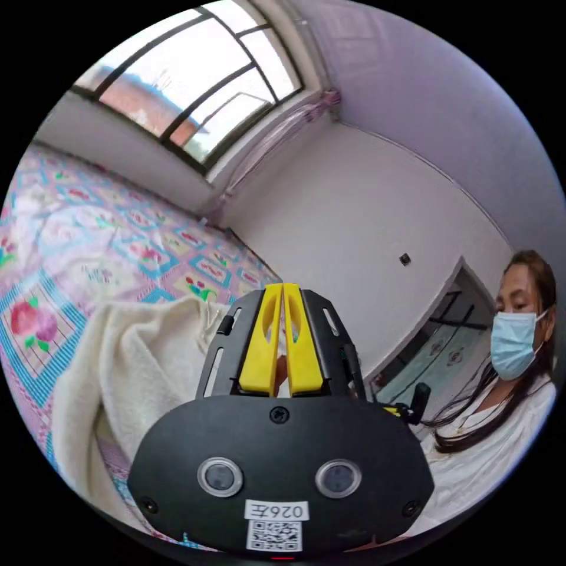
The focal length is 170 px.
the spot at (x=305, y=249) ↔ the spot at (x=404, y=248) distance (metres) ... 0.92
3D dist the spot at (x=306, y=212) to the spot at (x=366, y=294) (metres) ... 0.97
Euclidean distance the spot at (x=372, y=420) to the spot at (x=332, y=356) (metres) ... 0.03
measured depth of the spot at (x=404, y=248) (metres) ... 1.24
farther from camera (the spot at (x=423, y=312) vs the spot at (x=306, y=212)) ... spot at (x=306, y=212)
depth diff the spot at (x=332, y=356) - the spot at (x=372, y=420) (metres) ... 0.03
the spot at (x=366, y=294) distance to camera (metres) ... 1.37
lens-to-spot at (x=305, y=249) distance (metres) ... 1.57
